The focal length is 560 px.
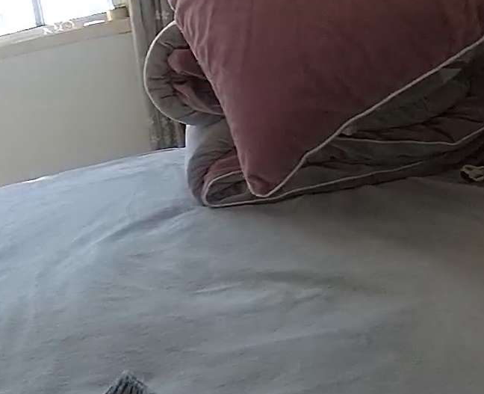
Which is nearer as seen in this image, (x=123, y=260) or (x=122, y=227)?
(x=123, y=260)

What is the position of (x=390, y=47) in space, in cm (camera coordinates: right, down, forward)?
(14.2, -14.3, 50.1)

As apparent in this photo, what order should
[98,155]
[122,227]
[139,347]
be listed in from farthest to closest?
[98,155] > [122,227] > [139,347]

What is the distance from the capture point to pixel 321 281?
41.1cm

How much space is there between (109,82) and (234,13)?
1.778 m

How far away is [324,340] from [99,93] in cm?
208.9

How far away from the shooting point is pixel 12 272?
558 millimetres

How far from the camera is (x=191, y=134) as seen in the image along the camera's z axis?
2.653 ft

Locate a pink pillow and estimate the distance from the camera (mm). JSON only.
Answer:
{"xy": [328, 1], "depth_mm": 513}

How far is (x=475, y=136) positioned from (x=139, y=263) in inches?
18.93

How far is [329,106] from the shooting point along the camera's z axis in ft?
1.752

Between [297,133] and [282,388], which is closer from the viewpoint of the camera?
[282,388]

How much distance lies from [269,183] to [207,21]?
7.64 inches

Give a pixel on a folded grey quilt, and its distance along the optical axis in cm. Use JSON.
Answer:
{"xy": [409, 136], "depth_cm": 70.7}

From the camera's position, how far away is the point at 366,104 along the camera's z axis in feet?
1.748

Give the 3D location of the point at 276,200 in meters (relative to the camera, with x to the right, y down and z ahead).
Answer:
(0.043, 0.004, 0.697)

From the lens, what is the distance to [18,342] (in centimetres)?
38.0

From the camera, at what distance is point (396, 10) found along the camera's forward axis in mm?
488

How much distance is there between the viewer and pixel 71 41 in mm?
2200
